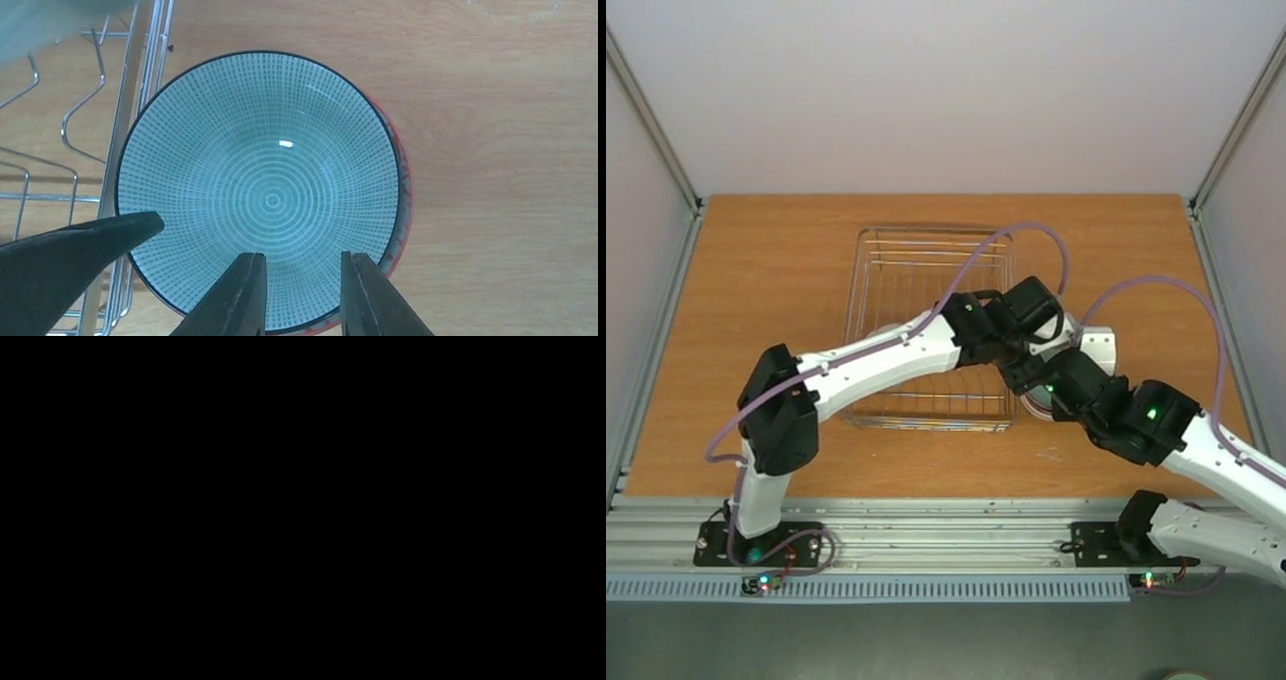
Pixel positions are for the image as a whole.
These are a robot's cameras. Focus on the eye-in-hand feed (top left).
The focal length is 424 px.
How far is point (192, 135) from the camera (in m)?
0.191
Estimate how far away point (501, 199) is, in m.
0.278
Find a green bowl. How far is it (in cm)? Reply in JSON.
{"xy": [262, 184], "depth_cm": 20.9}
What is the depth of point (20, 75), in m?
0.300
